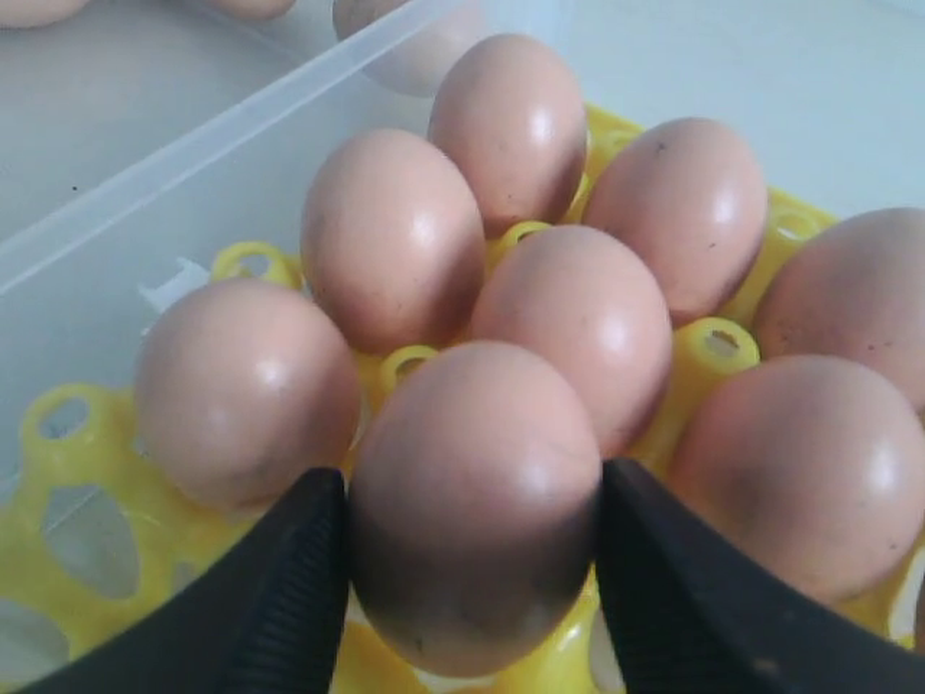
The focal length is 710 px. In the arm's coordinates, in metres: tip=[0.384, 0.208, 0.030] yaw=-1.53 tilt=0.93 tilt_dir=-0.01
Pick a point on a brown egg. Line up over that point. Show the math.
Brown egg: at (474, 457)
Spot straight below the gripper: (469, 519)
Error right in the picture ~ -0.003 m
Error up in the picture ~ -0.002 m
Picture right, in the arm's axes = (cos(yaw), sin(yaw)) = (cos(-1.53), sin(-1.53)) = (0.041, -0.999)
Picture up, in the arm's axes = (-sin(yaw), cos(yaw)) = (0.999, 0.041)
Move = error right * picture right + error up * picture up = -0.003 * (0.041, -0.999) + (-0.002) * (0.999, 0.041) = (-0.002, 0.003) m
Goal = tip + move = (0.384, 0.208) + (-0.002, 0.003) = (0.382, 0.211) m
Length of the move = sqrt((-0.002)**2 + 0.003**2) = 0.004 m
Lined up to begin with (within 0.02 m)? 0.004 < 0.02, so yes
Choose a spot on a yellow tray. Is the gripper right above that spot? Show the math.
Yellow tray: at (691, 383)
Spot straight below the gripper: (469, 519)
Error right in the picture ~ 0.046 m
Error up in the picture ~ 0.032 m
Picture right, in the arm's axes = (cos(yaw), sin(yaw)) = (cos(-1.53), sin(-1.53)) = (0.041, -0.999)
Picture up, in the arm's axes = (-sin(yaw), cos(yaw)) = (0.999, 0.041)
Move = error right * picture right + error up * picture up = 0.046 * (0.041, -0.999) + 0.032 * (0.999, 0.041) = (0.034, -0.045) m
Goal = tip + move = (0.384, 0.208) + (0.034, -0.045) = (0.418, 0.163) m
Length of the move = sqrt(0.034**2 + (-0.045)**2) = 0.056 m
Lined up (within 0.02 m)? 0.056 >= 0.02, so no
